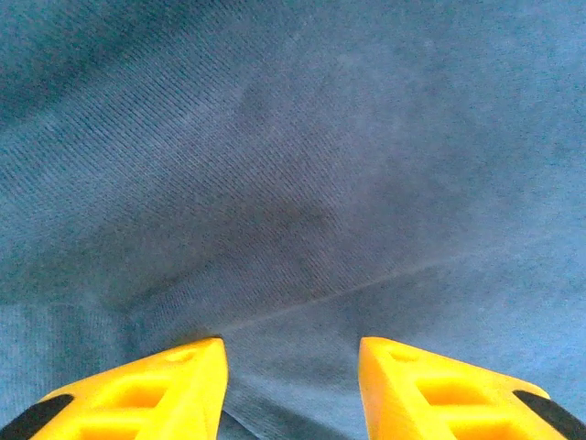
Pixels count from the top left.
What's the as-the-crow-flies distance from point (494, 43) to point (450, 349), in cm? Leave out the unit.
7.7

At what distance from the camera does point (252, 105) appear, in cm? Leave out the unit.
7.2

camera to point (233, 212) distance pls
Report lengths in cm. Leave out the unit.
7.9

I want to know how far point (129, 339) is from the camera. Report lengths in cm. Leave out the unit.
8.7

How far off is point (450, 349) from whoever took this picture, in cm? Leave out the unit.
10.0

